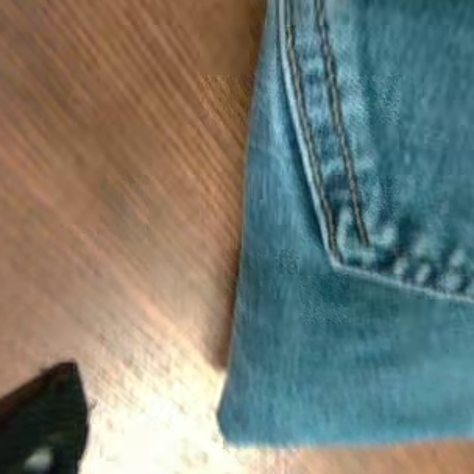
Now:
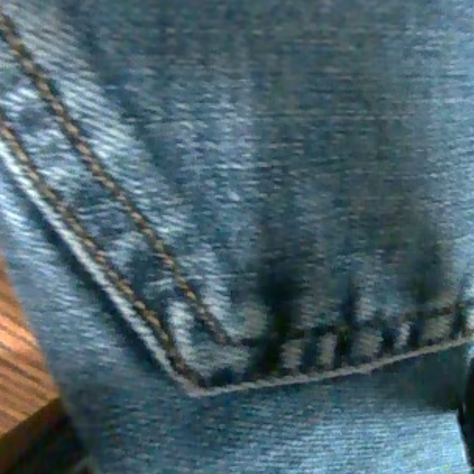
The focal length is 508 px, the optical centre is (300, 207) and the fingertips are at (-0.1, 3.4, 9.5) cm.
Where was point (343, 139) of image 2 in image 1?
out of view
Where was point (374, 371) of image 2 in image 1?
[446, 300]
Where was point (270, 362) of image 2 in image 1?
[386, 265]
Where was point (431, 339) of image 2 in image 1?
out of view
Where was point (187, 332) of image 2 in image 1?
[347, 227]
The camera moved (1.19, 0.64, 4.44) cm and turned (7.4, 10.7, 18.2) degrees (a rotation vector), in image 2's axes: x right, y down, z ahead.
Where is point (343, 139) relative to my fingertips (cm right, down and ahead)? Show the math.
Match in image 1: out of view, so can't triangulate
Depth by eye ≈ 8.2 cm
Right of the camera = (x − centre x) × depth / focal length = (343 − 300) × 8.2 / 508 = 0.7 cm
Down from the camera = (y − centre y) × depth / focal length = (139 − 207) × 8.2 / 508 = -1.1 cm
From the fingertips = (right, down, depth) − fingertips = (0.7, -1.1, 8.2) − (-0.1, 3.4, 9.5) = (0.8, -4.5, -1.3) cm
Between the fingers? no
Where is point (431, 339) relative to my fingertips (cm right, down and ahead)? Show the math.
Match in image 1: out of view, so can't triangulate
Depth by eye ≈ 9.7 cm
Right of the camera = (x − centre x) × depth / focal length = (431 − 300) × 9.7 / 508 = 2.5 cm
Down from the camera = (y − centre y) × depth / focal length = (339 − 207) × 9.7 / 508 = 2.5 cm
From the fingertips = (right, down, depth) − fingertips = (2.5, 2.5, 9.7) − (-0.1, 3.4, 9.5) = (2.6, -0.9, 0.2) cm
Between the fingers? maybe
